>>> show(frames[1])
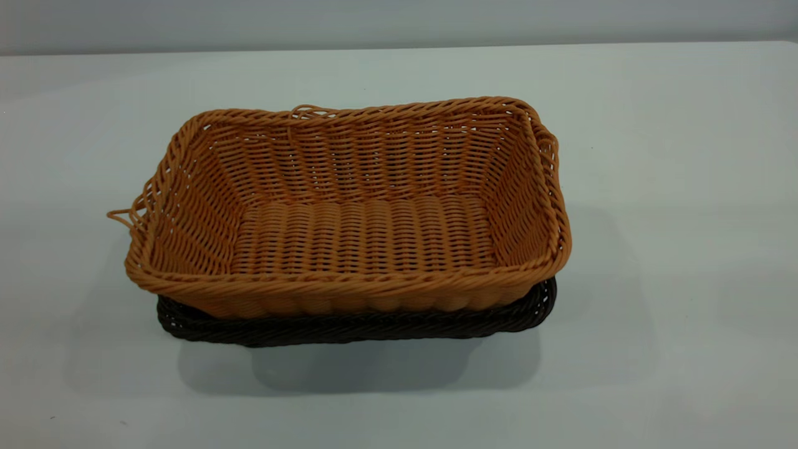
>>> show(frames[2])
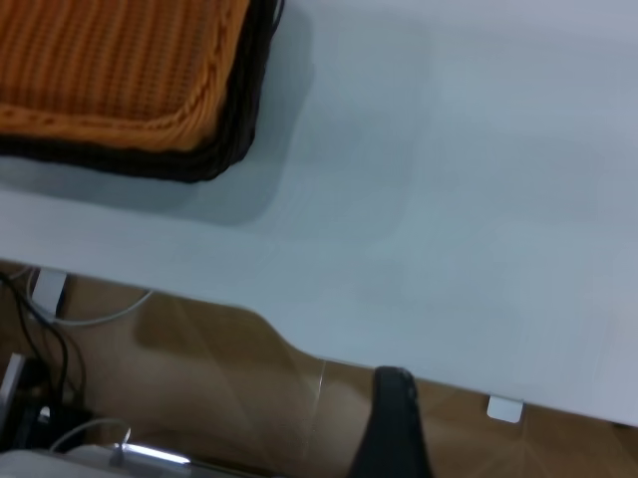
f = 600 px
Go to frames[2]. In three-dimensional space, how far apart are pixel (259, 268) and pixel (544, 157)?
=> The segment joining pixel (259, 268) and pixel (544, 157) has a length of 0.226 m.
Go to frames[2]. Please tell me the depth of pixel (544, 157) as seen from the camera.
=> The scene depth at pixel (544, 157) is 0.449 m.
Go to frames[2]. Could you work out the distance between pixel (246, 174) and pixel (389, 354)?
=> Pixel (246, 174) and pixel (389, 354) sit about 0.176 m from each other.
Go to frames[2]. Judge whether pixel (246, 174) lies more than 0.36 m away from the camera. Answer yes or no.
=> yes
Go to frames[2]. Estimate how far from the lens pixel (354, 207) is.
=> The scene depth at pixel (354, 207) is 0.458 m.
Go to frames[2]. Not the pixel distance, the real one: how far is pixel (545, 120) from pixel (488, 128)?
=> distance from pixel (545, 120) to pixel (488, 128) is roughly 0.041 m
